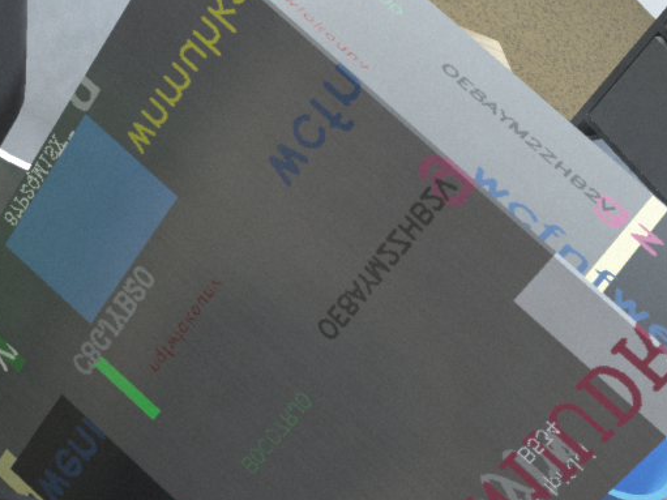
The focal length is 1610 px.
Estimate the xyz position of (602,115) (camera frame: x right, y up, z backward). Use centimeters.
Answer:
(31.7, 15.9, -190.4)

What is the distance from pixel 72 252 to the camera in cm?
42.7

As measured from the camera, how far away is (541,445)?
385mm

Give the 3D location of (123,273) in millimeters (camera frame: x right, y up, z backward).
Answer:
(-55, -6, -422)

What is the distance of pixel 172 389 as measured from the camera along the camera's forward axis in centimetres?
42.8

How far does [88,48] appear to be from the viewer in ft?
2.132

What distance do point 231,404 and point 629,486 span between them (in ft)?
0.626

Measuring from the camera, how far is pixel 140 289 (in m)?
0.421

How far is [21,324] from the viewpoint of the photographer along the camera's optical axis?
0.443 m

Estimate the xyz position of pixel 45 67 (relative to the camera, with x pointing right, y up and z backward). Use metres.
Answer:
(-0.118, 0.075, -0.657)

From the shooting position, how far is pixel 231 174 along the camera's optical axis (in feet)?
1.301

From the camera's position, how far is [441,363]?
38.9cm

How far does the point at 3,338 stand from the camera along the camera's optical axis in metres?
0.448
